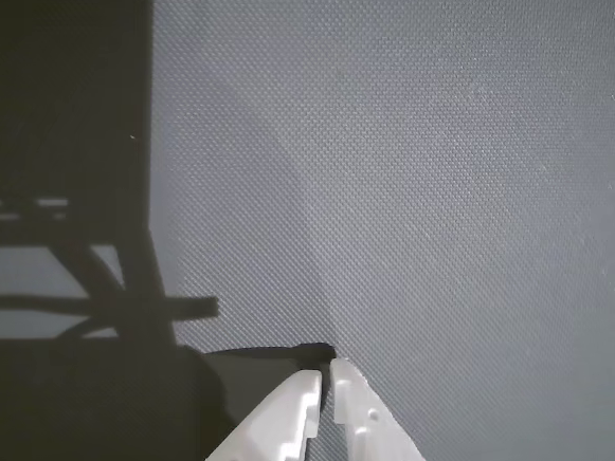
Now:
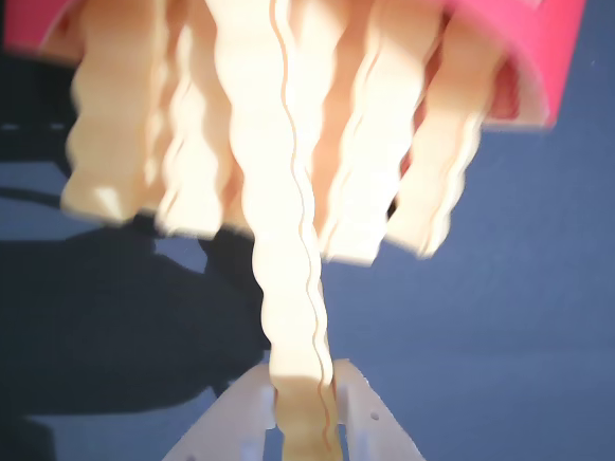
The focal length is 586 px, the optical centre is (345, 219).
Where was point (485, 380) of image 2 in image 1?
out of view
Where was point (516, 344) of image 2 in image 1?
out of view
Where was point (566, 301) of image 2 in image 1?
out of view
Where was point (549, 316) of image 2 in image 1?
out of view
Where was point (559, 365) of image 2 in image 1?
out of view
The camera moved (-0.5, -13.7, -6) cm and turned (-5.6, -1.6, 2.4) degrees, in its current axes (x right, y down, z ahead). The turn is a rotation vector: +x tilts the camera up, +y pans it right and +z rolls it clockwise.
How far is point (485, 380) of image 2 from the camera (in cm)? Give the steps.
Match in image 1: out of view, so can't triangulate
Depth by eye ≈ 16.7 cm
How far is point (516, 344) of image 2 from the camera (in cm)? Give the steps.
Match in image 1: out of view, so can't triangulate
Depth by eye ≈ 16.4 cm
